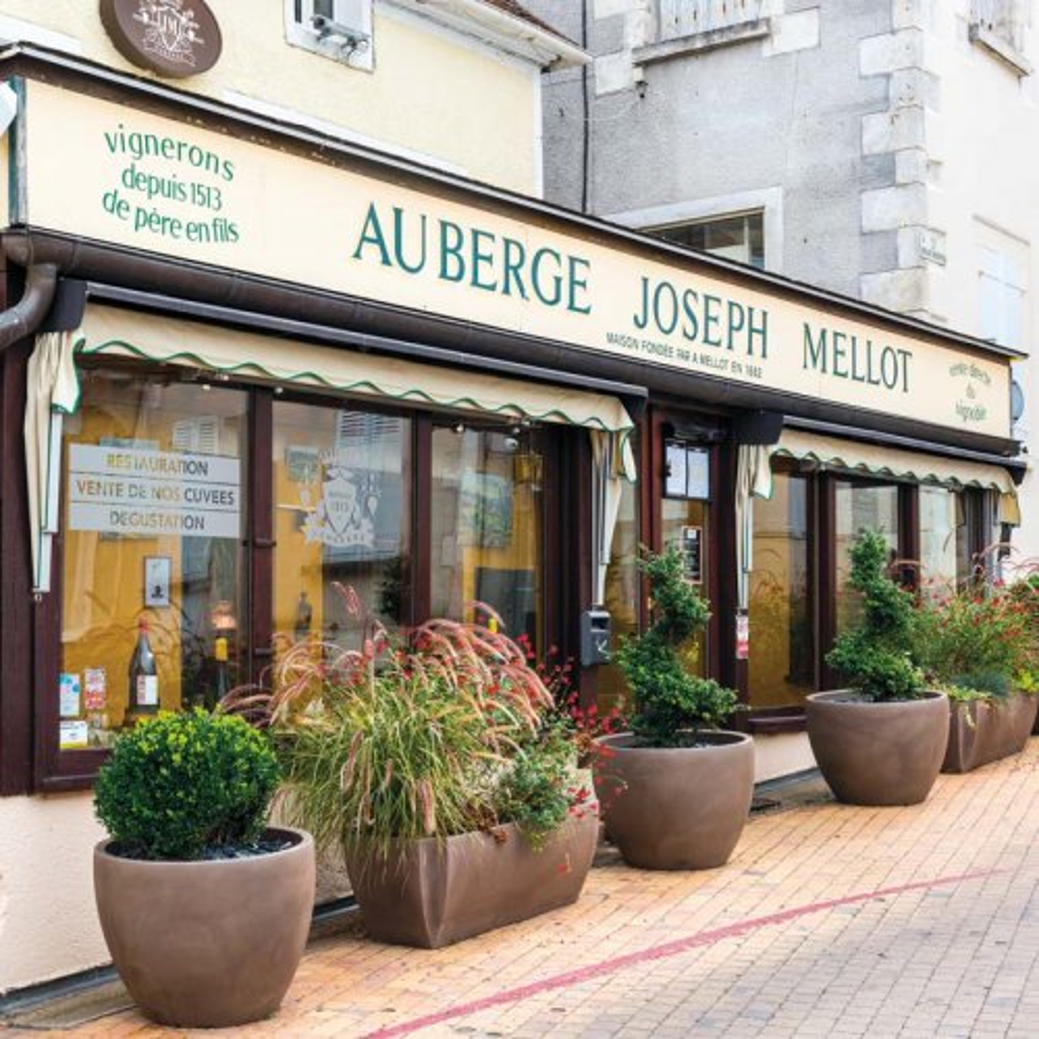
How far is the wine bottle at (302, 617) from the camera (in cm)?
776.6
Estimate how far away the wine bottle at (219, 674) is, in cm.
732.8
